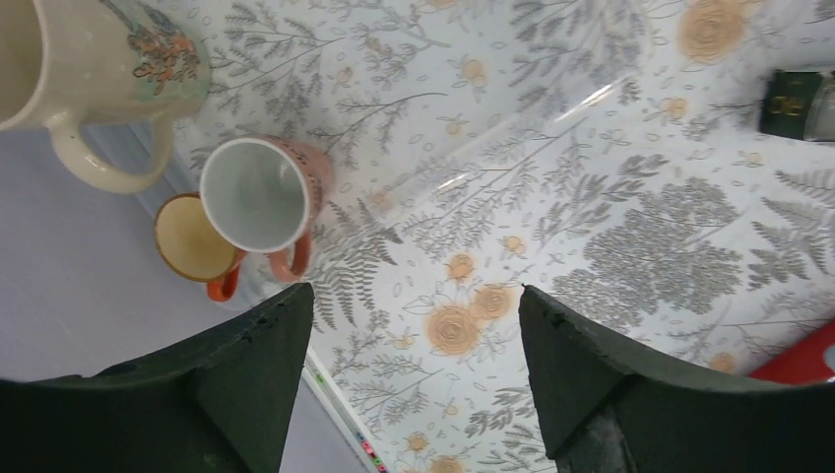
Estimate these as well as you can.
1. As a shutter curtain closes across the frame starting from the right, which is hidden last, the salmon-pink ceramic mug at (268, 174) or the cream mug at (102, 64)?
The cream mug.
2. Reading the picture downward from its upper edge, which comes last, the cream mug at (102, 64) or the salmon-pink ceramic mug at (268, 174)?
The salmon-pink ceramic mug.
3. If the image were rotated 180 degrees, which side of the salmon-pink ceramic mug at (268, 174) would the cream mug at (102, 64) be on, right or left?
Right.
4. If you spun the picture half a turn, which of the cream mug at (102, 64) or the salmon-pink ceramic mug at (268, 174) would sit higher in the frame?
The salmon-pink ceramic mug.
